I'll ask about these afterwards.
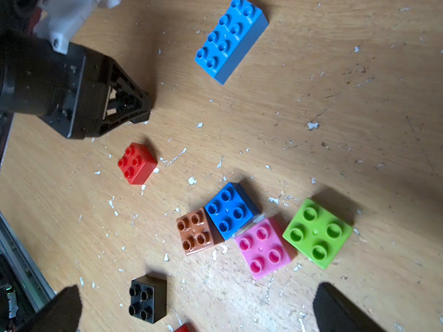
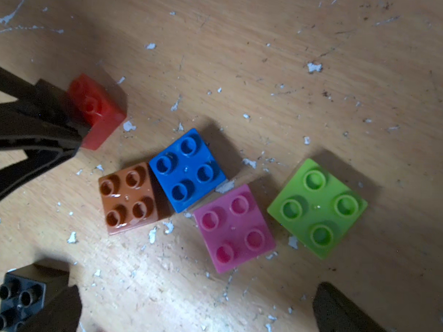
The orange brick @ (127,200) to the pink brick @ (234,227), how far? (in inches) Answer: ~2 in.
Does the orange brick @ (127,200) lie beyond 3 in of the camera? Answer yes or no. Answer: Yes.
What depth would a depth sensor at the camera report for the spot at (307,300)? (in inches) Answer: ~5 in.
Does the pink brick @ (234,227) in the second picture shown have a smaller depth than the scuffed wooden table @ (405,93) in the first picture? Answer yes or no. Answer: Yes.
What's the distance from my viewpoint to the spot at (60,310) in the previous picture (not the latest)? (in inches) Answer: ~3 in.
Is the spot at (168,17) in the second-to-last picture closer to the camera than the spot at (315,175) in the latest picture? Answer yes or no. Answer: No.
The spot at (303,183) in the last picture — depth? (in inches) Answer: ~5 in.
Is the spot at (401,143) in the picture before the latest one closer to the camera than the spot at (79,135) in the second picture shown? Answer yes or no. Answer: No.
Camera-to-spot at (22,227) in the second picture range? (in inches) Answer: ~6 in.
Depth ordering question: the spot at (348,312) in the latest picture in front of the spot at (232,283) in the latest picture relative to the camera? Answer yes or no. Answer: Yes.
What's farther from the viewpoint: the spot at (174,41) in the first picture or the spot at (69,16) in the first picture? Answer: The spot at (174,41) in the first picture.
